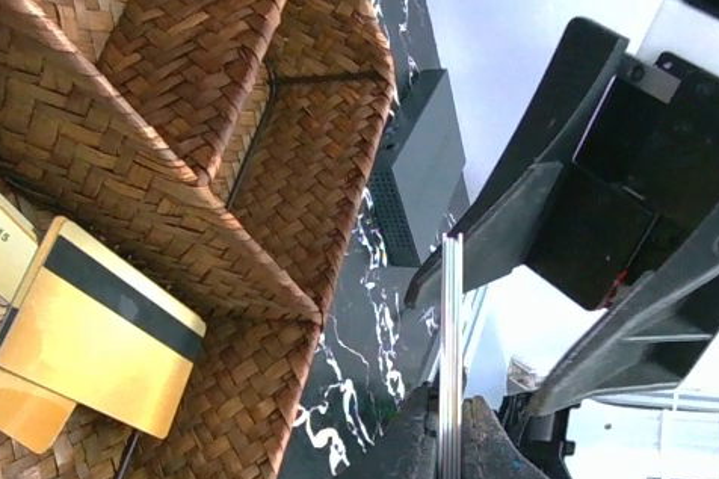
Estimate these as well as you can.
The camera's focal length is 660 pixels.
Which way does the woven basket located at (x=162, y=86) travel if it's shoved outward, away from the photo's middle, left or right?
Left
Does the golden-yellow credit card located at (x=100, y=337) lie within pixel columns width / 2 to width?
No
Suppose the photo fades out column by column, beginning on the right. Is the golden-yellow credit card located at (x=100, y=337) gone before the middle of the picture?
No
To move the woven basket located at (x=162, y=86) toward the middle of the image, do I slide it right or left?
Right
